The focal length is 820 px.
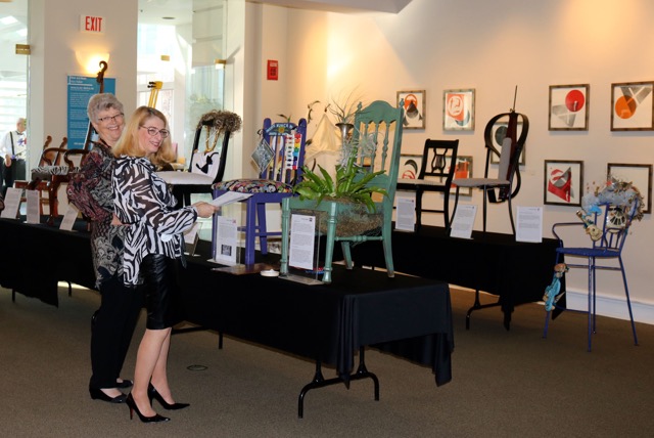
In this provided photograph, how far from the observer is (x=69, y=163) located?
5.81 metres

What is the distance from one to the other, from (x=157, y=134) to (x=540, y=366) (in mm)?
2525

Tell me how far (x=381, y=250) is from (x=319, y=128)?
2008 mm

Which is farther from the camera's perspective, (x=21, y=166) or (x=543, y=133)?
(x=21, y=166)

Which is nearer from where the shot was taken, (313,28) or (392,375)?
(392,375)

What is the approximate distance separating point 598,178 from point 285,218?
11.7 feet

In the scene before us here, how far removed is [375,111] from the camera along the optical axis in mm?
4008

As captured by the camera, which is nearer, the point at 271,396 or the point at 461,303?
the point at 271,396

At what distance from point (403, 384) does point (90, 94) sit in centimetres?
585

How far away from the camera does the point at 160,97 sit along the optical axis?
11.9 metres

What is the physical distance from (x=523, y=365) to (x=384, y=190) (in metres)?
1.49

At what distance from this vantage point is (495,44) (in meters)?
7.07

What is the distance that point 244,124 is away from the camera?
9.39 m

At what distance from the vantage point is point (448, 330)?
3.51m

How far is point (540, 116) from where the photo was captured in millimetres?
6738

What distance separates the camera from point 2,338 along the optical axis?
5.00m

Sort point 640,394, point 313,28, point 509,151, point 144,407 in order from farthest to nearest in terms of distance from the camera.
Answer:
1. point 313,28
2. point 509,151
3. point 640,394
4. point 144,407

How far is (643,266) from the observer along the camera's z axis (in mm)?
6070

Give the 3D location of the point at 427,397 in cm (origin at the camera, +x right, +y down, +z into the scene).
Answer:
(48, 85, 390)

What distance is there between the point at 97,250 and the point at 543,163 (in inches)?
166

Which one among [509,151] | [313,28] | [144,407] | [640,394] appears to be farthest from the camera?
[313,28]

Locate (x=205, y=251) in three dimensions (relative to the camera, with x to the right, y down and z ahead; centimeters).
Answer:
(-66, 18, 449)

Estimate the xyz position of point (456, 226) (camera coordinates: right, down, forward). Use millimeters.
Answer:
(877, 52, 5574)
